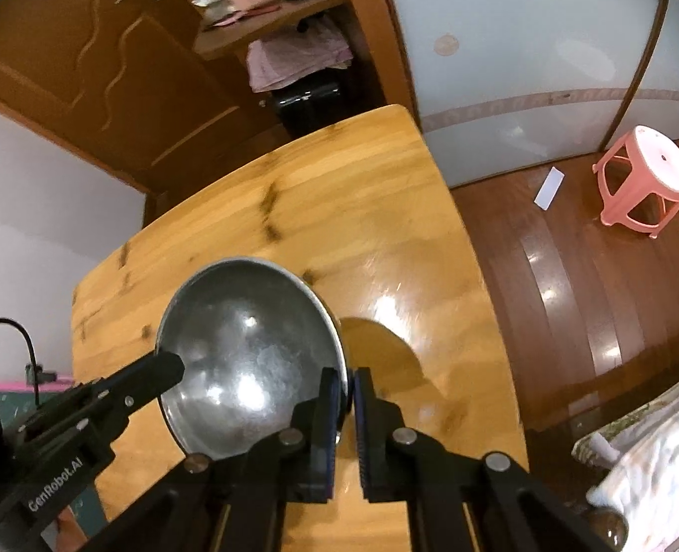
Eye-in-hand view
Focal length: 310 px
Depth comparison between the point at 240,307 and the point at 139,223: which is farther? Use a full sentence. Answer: Between the point at 240,307 and the point at 139,223, the greater distance from the camera belongs to the point at 139,223.
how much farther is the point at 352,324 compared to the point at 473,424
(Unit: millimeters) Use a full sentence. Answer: Seen from the camera, the point at 352,324 lies further off than the point at 473,424 by about 52 millimetres.
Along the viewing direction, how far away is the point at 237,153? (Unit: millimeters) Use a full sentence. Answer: The point at 237,153 sits 1303 millimetres from the camera.
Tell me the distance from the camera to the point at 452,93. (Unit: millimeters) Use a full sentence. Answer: The picture puts the point at 452,93 at a depth of 547 millimetres.
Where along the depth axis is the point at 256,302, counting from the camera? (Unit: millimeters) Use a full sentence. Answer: From the look of it, the point at 256,302 is 148 millimetres from the camera.
